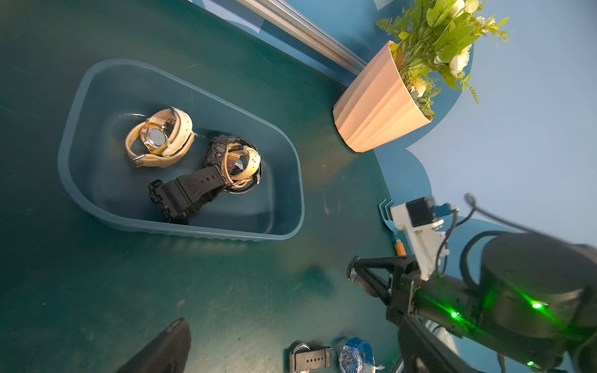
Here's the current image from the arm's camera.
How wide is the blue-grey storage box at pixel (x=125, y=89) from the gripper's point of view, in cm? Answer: Something like 16.2 centimeters.
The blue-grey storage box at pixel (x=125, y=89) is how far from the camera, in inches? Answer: I'd estimate 8.6 inches.
